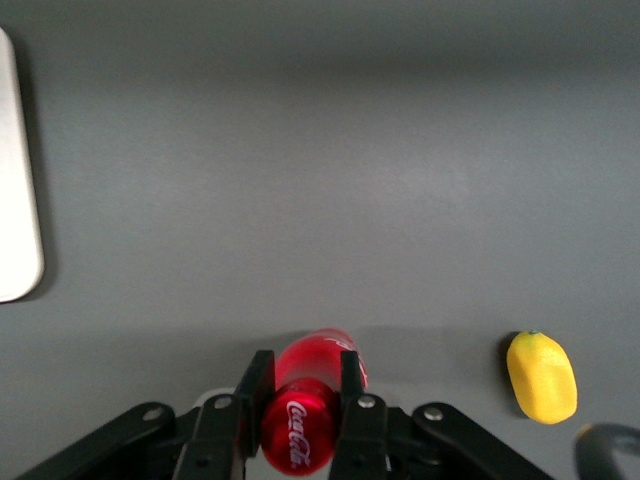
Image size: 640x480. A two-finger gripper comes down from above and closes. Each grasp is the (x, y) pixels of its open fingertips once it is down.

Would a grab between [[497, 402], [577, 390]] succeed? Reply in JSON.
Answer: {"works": true}

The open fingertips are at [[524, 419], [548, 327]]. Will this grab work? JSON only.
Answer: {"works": true}

